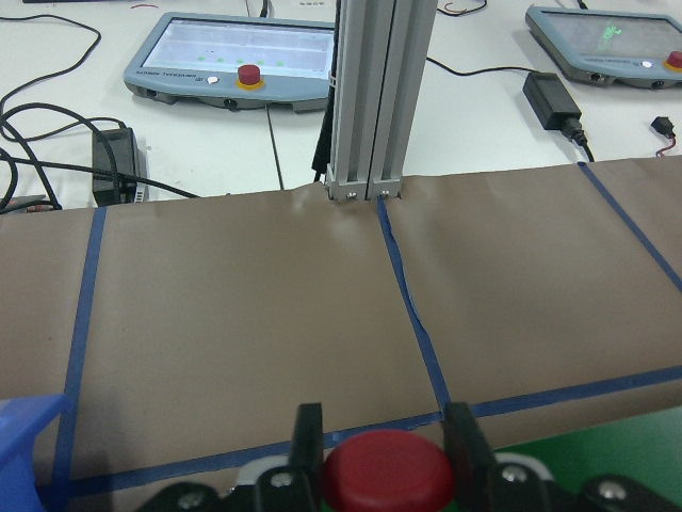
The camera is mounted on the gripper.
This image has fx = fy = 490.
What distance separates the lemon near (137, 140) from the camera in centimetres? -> I can't tell, because I don't see any lemon.
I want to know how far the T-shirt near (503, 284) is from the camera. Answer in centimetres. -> This photo doesn't show any T-shirt.
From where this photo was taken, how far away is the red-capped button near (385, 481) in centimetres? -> Approx. 13.2 cm.
